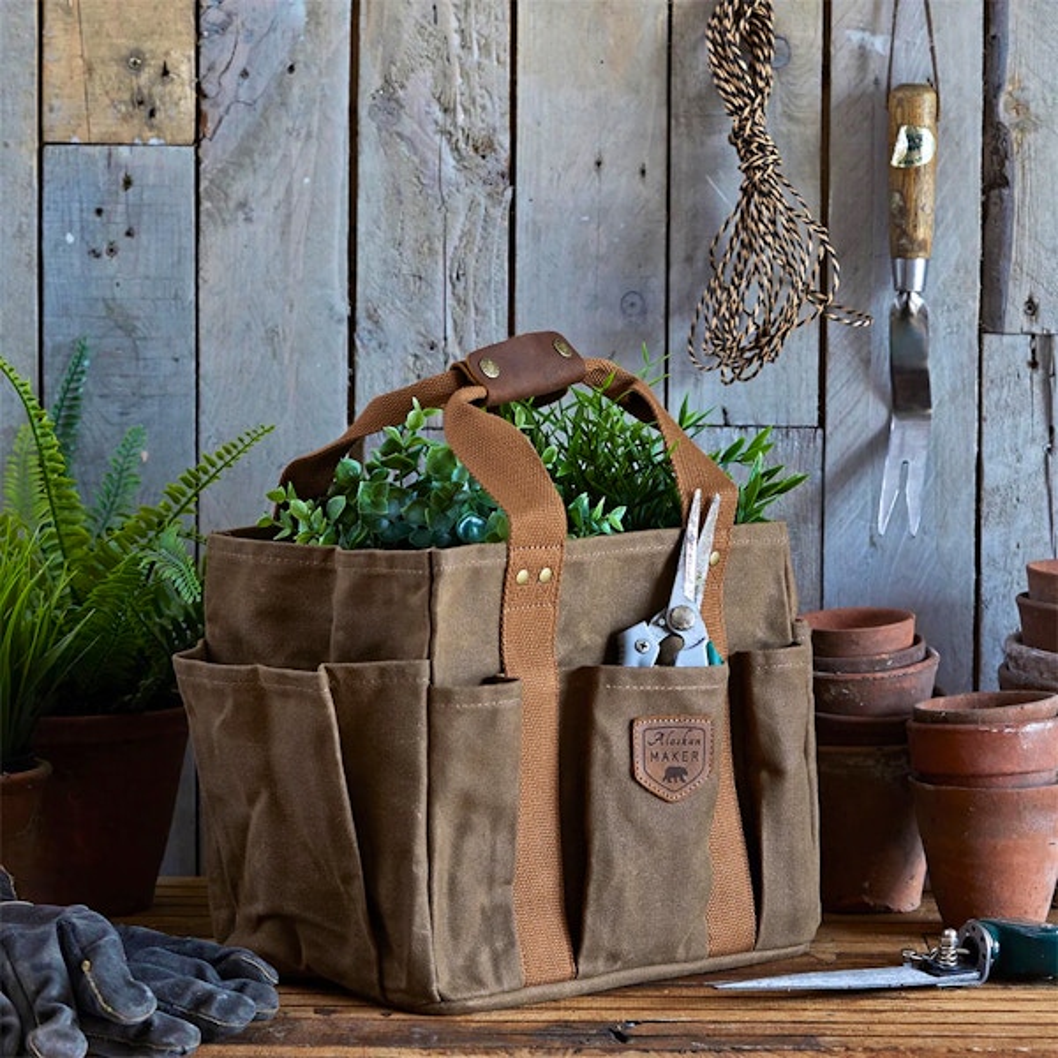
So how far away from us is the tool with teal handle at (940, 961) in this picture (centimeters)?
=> Depth: 126.9 centimeters.
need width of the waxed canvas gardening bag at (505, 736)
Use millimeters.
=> I'd put it at 336 millimeters.
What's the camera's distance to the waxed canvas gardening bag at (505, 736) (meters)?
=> Approximately 1.226 meters.
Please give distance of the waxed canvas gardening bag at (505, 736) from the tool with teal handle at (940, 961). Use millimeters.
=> Looks like 267 millimeters.
